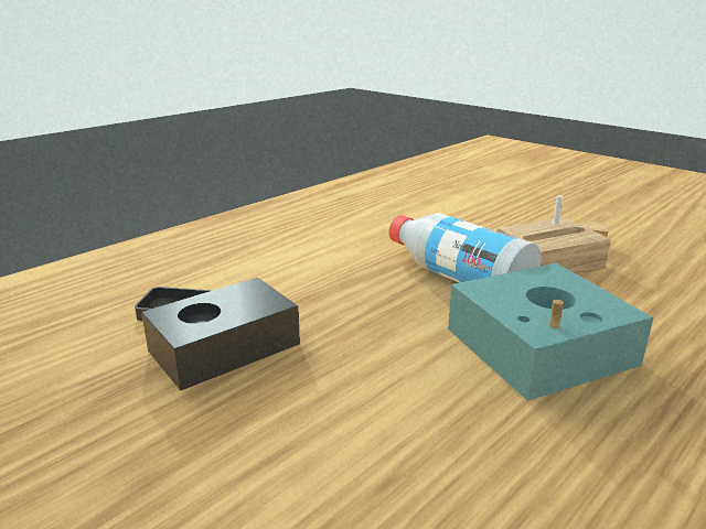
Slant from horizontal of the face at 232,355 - 90°
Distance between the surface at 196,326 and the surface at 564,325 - 26.8 centimeters
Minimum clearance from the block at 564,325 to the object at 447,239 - 0.5 centimeters
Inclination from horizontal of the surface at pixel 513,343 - 90°
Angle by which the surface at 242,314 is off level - 0°
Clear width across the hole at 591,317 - 1.6 centimeters
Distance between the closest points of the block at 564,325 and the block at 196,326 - 12.6 centimeters
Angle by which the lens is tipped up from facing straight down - 65°
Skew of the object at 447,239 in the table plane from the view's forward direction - 43°
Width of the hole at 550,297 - 3.8 centimeters
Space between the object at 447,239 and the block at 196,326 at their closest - 16.1 centimeters
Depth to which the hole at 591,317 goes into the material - 0.3 centimeters
